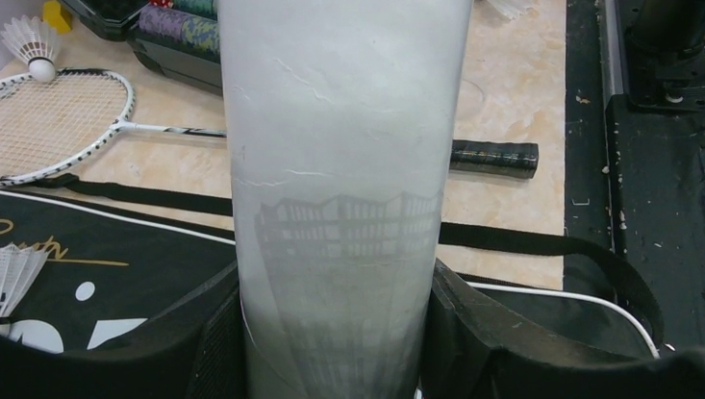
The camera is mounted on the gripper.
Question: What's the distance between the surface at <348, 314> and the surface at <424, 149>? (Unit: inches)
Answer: 1.6 inches

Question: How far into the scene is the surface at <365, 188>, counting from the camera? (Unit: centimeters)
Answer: 8.4 centimeters

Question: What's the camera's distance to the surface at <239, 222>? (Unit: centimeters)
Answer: 9.6 centimeters

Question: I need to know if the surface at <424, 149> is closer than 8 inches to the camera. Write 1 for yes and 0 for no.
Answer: 1

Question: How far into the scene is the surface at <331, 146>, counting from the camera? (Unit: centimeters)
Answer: 8.1 centimeters

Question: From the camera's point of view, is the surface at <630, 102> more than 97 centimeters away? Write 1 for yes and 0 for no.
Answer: 0

